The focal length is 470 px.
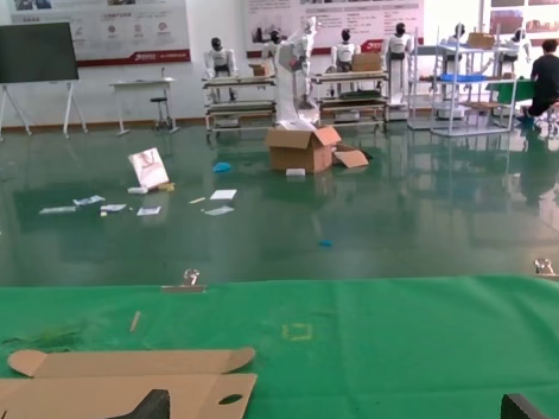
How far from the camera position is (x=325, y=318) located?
661mm

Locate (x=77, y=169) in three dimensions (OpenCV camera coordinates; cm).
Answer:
(-222.0, -44.6, 525.1)

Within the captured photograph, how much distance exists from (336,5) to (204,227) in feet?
16.090

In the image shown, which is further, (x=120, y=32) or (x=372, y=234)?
(x=120, y=32)

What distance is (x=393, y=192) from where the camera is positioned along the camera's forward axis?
4119mm

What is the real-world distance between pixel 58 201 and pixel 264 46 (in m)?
4.274

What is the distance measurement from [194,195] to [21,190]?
1736 millimetres

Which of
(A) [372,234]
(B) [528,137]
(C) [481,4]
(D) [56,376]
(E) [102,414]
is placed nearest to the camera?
(E) [102,414]

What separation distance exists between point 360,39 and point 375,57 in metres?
0.462

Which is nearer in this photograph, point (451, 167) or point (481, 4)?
point (451, 167)

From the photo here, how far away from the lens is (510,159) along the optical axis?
5.082m

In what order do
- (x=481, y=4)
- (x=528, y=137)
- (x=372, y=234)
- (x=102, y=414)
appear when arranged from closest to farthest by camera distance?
1. (x=102, y=414)
2. (x=372, y=234)
3. (x=528, y=137)
4. (x=481, y=4)

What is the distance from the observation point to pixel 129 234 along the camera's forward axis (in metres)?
3.449

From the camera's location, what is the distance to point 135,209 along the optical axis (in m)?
3.979

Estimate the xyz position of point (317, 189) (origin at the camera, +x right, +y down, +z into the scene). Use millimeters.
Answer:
(358, -188, 4333)

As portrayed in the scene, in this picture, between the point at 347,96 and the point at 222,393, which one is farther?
the point at 347,96

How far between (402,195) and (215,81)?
3714 mm

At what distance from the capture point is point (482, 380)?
50.9 centimetres

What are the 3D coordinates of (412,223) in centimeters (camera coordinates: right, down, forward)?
(99.4, 10.6, 342.3)

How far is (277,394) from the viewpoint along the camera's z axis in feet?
1.698

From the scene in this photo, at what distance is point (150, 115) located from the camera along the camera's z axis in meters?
7.573

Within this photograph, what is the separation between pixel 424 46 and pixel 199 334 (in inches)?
270.10

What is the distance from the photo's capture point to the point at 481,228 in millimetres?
3277
